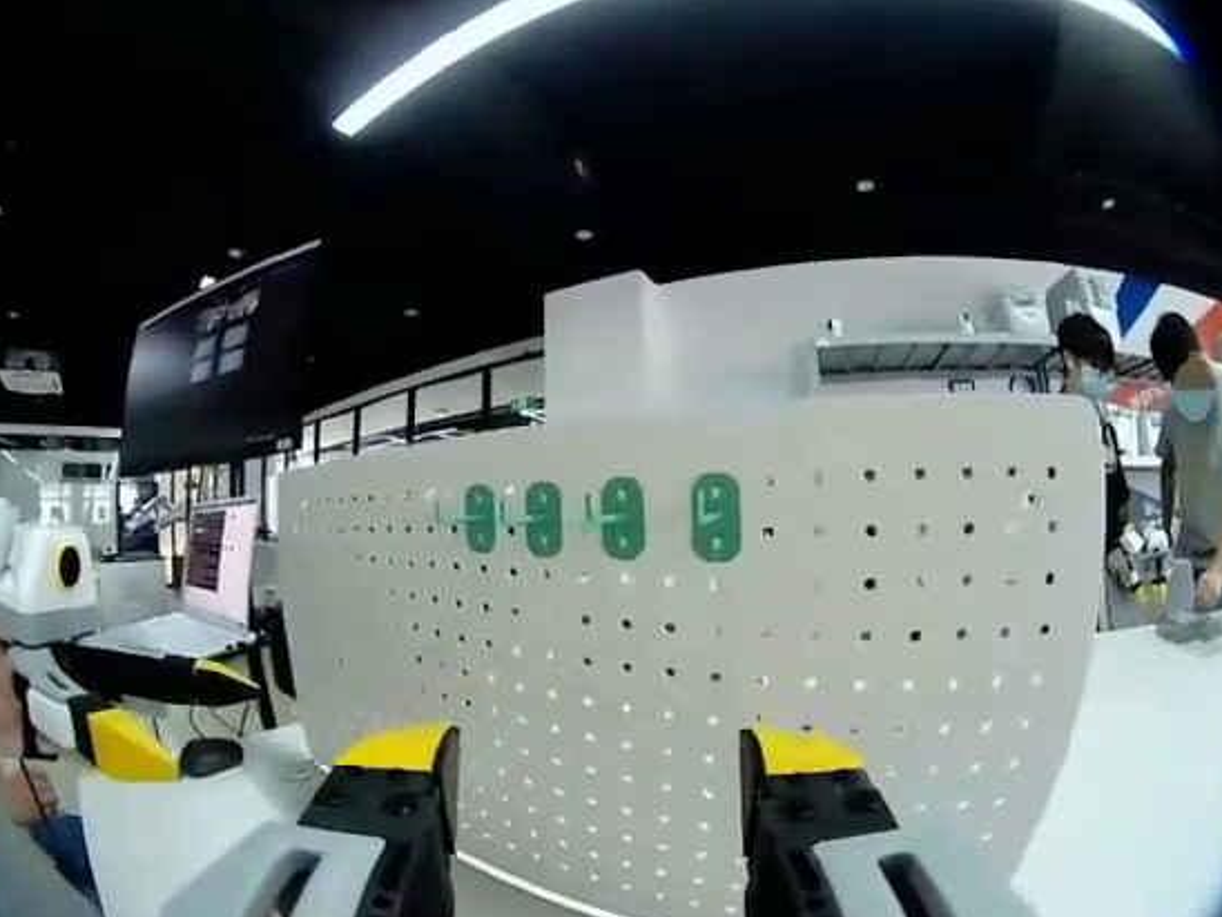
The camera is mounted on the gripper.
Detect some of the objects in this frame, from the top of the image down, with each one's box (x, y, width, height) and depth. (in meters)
1. metal shelf: [816, 332, 239, 45]; 1.727 m
2. green plastic hook: [691, 473, 52, 89]; 0.232 m
3. green plastic hook: [584, 477, 63, 83]; 0.257 m
4. green plastic hook: [500, 482, 64, 76]; 0.282 m
5. green plastic hook: [435, 484, 62, 69]; 0.306 m
6. laptop: [83, 498, 176, 160]; 0.672 m

